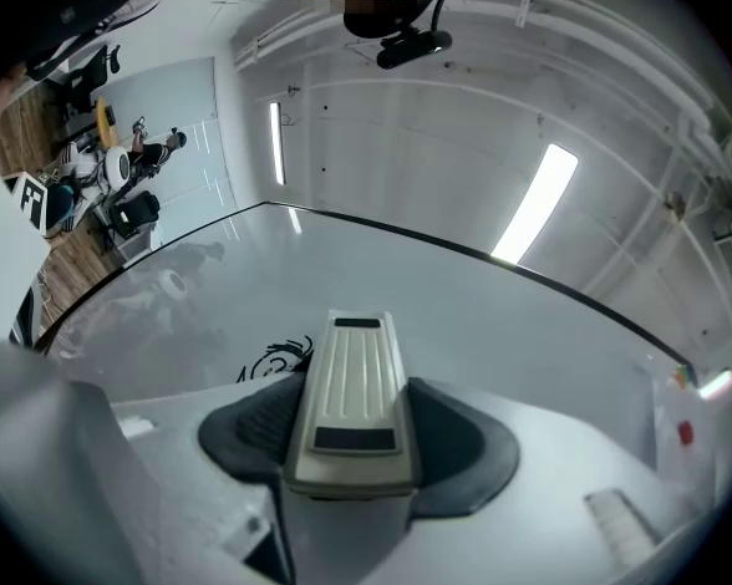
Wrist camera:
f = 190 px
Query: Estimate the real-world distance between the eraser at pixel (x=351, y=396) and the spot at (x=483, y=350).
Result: 14.0 cm
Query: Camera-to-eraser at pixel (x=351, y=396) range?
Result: 8.4 cm
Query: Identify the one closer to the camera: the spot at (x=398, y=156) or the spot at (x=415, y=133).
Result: The spot at (x=415, y=133)
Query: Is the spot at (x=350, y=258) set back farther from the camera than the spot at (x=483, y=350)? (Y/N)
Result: Y
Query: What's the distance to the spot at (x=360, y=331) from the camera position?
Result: 11.5 cm
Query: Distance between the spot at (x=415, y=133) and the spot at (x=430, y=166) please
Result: 43.8 cm
